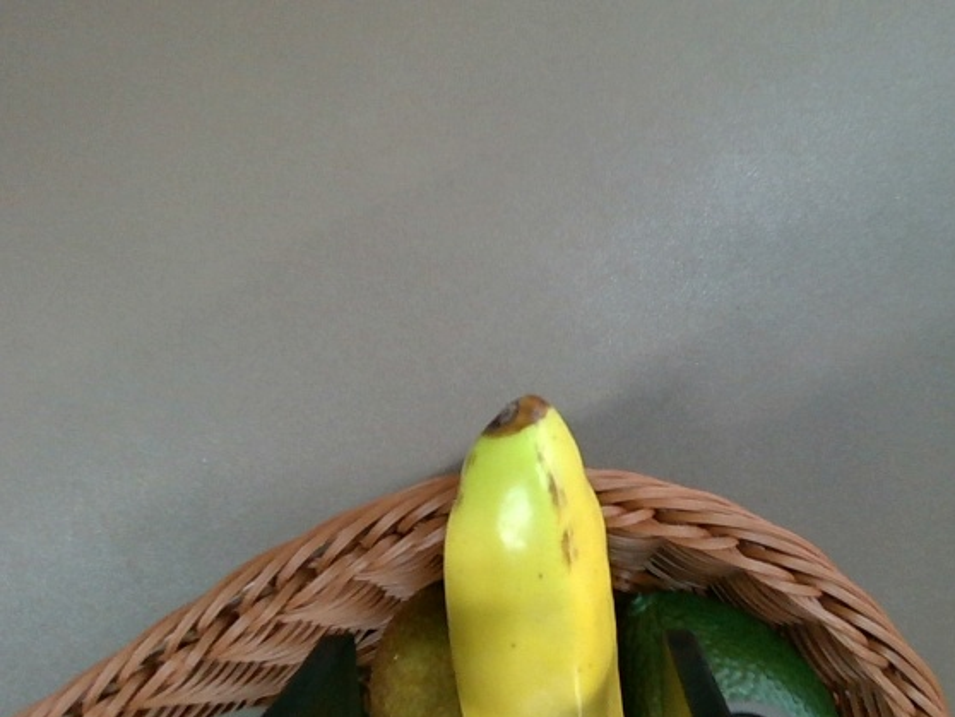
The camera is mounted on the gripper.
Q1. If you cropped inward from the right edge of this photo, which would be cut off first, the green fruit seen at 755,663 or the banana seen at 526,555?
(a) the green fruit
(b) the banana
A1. a

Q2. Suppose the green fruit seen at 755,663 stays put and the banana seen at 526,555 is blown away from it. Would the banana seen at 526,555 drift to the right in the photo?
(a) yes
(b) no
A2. b

